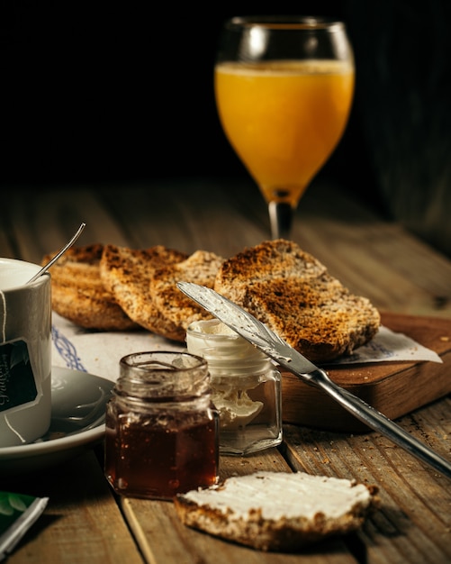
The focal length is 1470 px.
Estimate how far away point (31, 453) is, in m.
0.57
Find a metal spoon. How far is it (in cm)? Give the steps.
Position in the image: (58, 254)
Endpoints: (30, 283), (85, 224)
Size in pixels = sqrt((85 - 30)^2 + (283 - 224)^2) = 81 px
Real size: about 3.3 cm
Distance = focal length * real size / size in pixels = 1470 * 3.3 / 81 = 59.9 cm
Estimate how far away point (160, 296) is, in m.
0.72
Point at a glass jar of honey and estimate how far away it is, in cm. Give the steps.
Position in the image: (160, 427)
Endpoints: (157, 497), (166, 351)
Size in pixels = sqrt((166 - 157)^2 + (497 - 351)^2) = 146 px
Real size: about 5.7 cm
Distance = focal length * real size / size in pixels = 1470 * 5.7 / 146 = 57.4 cm
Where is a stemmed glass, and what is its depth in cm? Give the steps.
Position in the image: (283, 102)
Endpoints: (283, 237), (284, 17)
Size in pixels = sqrt((284 - 283)^2 + (237 - 17)^2) = 220 px
Real size: about 13.7 cm
Distance = focal length * real size / size in pixels = 1470 * 13.7 / 220 = 91.5 cm
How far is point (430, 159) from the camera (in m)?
1.23
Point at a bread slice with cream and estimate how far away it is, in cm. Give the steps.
Position in the image: (278, 509)
Endpoints: (177, 513), (377, 504)
Size in pixels = sqrt((377 - 177)^2 + (513 - 504)^2) = 200 px
Real size: about 7.5 cm
Distance = focal length * real size / size in pixels = 1470 * 7.5 / 200 = 55.1 cm
